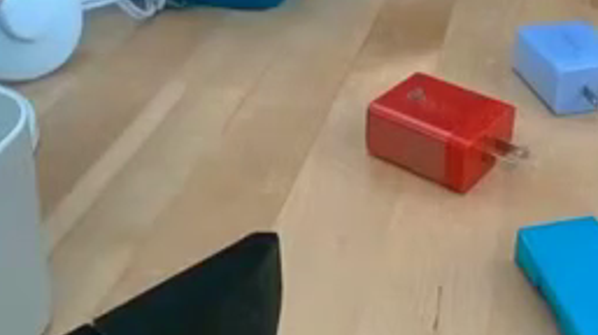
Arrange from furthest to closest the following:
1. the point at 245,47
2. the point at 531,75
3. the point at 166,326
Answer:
1. the point at 245,47
2. the point at 531,75
3. the point at 166,326

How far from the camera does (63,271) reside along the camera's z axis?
31.1cm

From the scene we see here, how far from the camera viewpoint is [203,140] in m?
0.382

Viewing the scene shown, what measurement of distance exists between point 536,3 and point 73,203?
0.330 metres

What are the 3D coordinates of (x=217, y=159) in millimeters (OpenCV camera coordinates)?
(-37, -4, 368)

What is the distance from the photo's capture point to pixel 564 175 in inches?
13.55

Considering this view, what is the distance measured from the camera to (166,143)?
15.03 inches

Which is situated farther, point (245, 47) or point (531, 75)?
point (245, 47)

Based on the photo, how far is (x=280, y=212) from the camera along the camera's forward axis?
33.3 centimetres

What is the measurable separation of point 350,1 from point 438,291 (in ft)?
0.905

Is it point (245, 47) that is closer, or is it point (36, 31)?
point (36, 31)

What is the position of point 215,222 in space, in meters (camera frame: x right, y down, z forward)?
(-0.034, 0.023, 0.330)

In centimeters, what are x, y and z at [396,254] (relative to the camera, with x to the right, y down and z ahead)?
(4.1, 3.6, 30.8)

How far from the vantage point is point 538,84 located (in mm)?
397

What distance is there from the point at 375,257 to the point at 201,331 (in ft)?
0.757

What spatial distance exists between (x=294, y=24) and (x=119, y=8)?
0.356 ft

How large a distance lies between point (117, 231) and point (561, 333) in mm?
184

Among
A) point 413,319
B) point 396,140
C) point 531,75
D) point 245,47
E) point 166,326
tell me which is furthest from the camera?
point 245,47

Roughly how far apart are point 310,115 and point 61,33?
14.8 centimetres

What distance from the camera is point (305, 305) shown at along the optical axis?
0.288 m

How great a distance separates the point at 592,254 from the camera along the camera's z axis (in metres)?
0.276

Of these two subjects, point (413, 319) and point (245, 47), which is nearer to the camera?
point (413, 319)

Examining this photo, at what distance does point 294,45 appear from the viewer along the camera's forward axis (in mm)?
462
